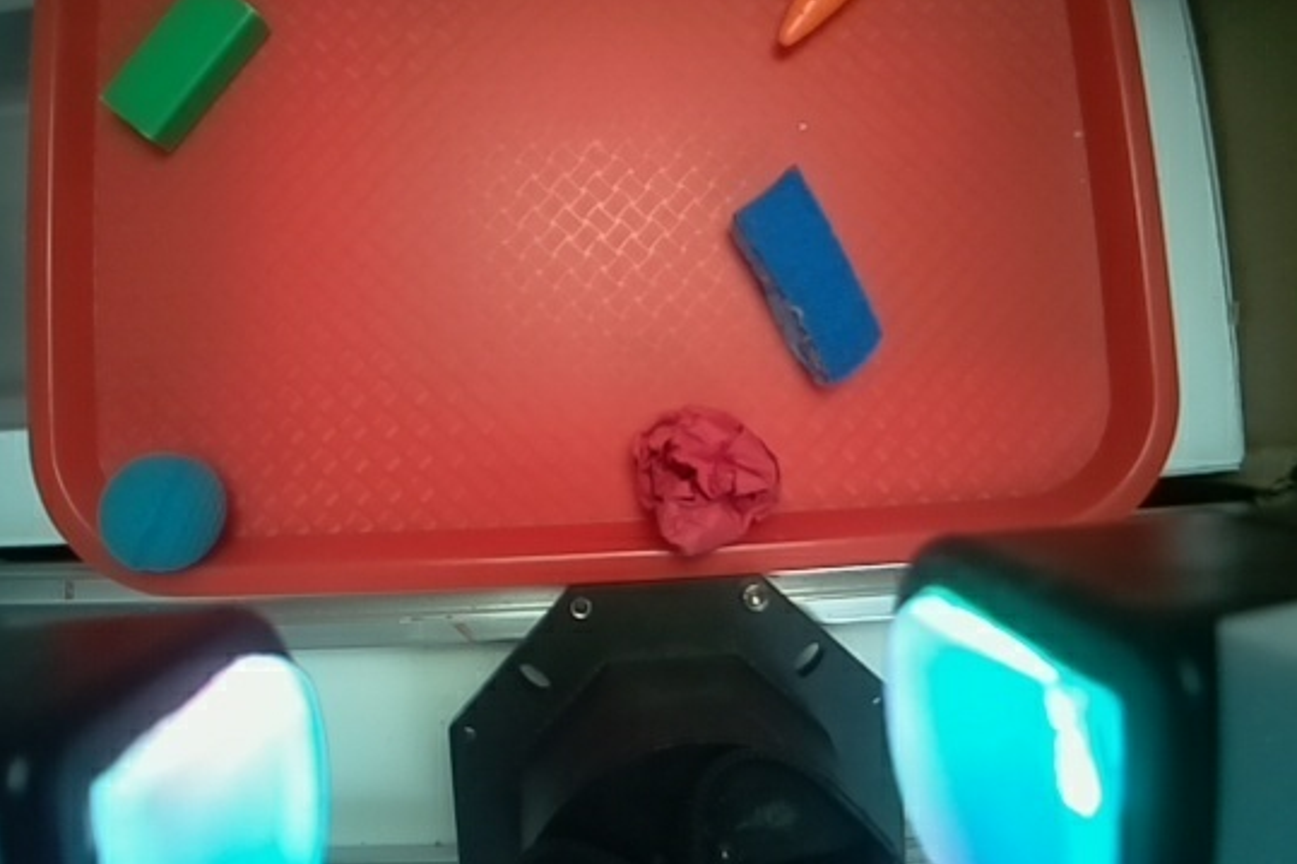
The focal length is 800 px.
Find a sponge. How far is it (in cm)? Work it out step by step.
Location: (807, 270)
Opposite edges: (761, 193), (855, 372)
Apparent size = sqrt((855 - 761)**2 + (372 - 193)**2) = 202 px
Physical size ~ 7.2 cm
Distance from the camera = focal length * physical size / apparent size = 800 * 7.2 / 202 = 28.5 cm
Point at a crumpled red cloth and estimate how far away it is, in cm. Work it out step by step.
Location: (703, 482)
Opposite edges: (650, 428), (750, 529)
Apparent size = sqrt((750 - 650)**2 + (529 - 428)**2) = 142 px
Physical size ~ 4.7 cm
Distance from the camera = focal length * physical size / apparent size = 800 * 4.7 / 142 = 26.5 cm
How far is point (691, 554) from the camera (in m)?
0.27
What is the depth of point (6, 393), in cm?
30.2
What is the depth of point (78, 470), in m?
0.28
